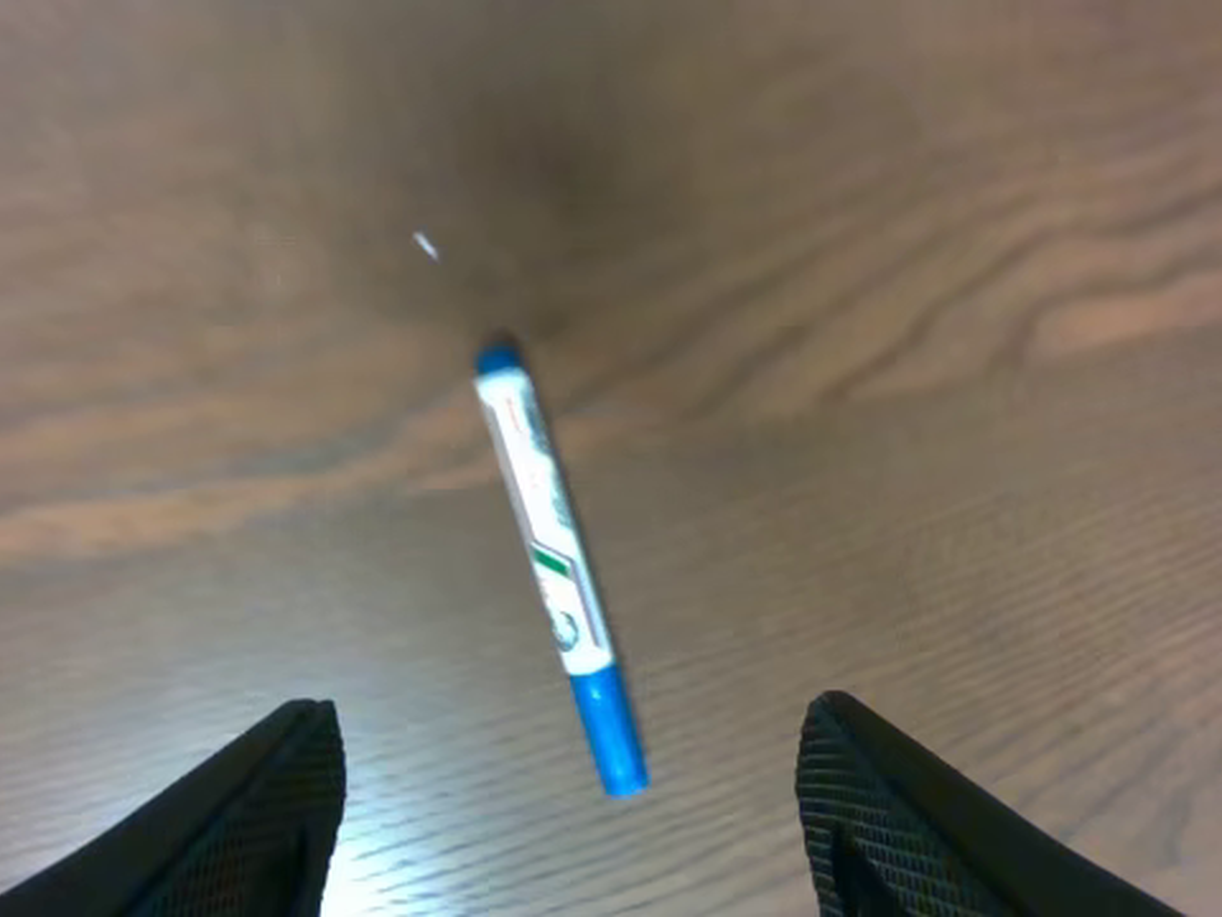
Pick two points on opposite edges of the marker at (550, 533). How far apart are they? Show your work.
True size ~ 14.3 cm
Endpoints: (492, 345), (631, 792)
Size in the image = sqrt((631 - 492)**2 + (792 - 345)**2) = 468 px
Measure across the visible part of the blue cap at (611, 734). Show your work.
True size ~ 3.8 cm
Endpoints: (594, 674), (629, 794)
Size in the image = sqrt((629 - 594)**2 + (794 - 674)**2) = 125 px
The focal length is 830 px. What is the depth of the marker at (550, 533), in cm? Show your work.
Distance = focal length * true size / size in the image = 830 * 14.3 / 468 = 25.4 cm
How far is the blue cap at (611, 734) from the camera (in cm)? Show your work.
Distance = focal length * true size / size in the image = 830 * 3.8 / 125 = 25.2 cm
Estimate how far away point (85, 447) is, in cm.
24.5
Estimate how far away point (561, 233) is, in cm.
27.1
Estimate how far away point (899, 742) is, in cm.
8.0
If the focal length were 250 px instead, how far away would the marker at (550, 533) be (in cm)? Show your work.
Distance = focal length * true size / size in the image = 250 * 14.3 / 468 = 7.6 cm
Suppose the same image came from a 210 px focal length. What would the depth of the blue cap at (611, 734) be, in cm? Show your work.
Distance = focal length * true size / size in the image = 210 * 3.8 / 125 = 6.4 cm
